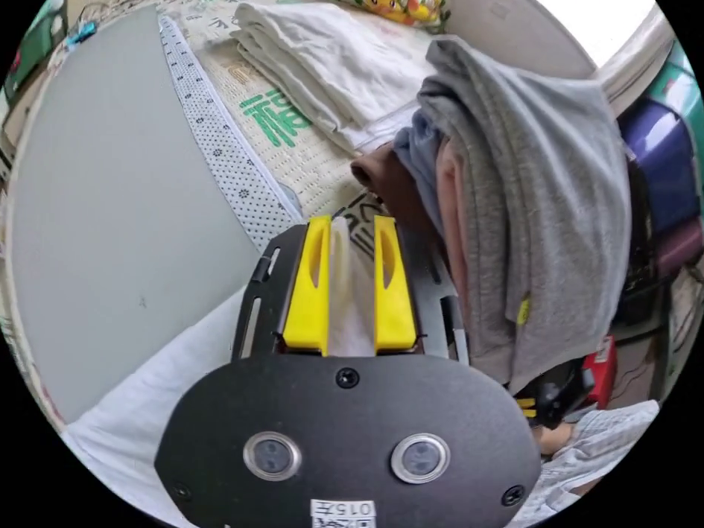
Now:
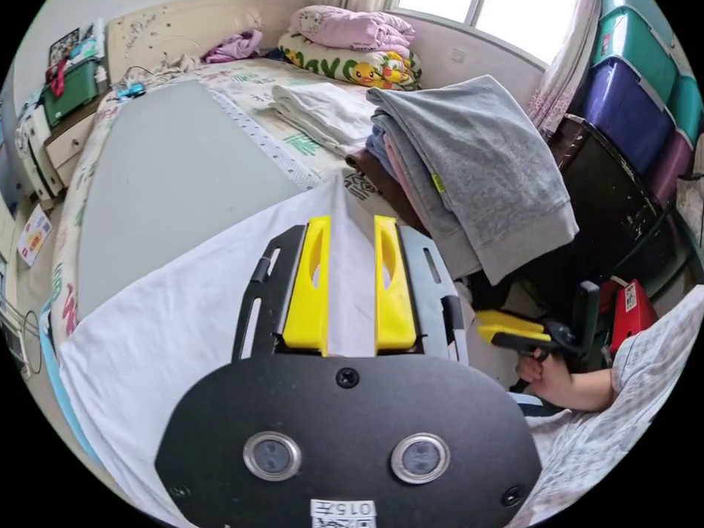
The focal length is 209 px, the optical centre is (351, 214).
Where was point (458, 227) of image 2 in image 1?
[510, 346]
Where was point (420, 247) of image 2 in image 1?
moved
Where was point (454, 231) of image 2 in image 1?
[503, 349]
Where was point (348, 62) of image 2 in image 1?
out of view
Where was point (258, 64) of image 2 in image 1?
out of view
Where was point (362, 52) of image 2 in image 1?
out of view
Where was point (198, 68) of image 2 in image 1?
out of view
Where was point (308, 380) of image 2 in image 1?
on the gripper
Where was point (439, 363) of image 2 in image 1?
on the gripper
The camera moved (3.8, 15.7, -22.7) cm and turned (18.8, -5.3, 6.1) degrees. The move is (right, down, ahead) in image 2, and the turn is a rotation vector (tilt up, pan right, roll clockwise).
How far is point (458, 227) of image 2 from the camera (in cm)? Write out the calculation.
Same point in image 1: (510, 346)
Lens distortion: too large to triangulate
Depth ≈ 32.7 cm
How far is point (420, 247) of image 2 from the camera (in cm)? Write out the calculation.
Same point in image 1: it moved, so can't triangulate
Depth ≈ 9.6 cm
